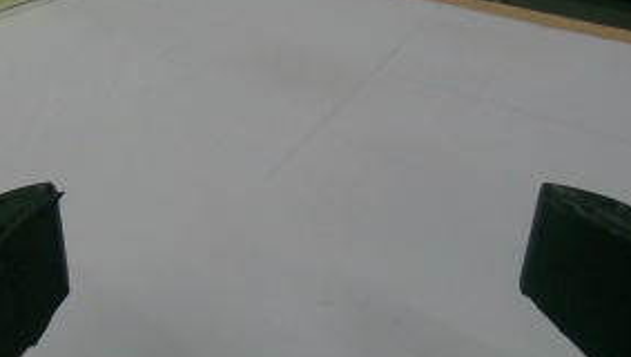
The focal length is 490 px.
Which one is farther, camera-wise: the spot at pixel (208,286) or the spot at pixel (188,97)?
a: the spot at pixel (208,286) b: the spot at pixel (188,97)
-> b
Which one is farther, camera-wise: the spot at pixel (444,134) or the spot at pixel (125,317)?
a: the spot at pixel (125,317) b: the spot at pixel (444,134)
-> b
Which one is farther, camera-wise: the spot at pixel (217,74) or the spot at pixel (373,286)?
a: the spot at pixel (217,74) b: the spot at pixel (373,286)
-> a
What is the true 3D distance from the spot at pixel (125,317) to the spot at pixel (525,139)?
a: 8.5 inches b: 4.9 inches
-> a
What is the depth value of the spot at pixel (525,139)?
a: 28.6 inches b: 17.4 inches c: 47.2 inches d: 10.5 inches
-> d
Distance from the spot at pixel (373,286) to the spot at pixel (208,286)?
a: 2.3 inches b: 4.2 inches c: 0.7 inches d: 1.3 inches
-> a
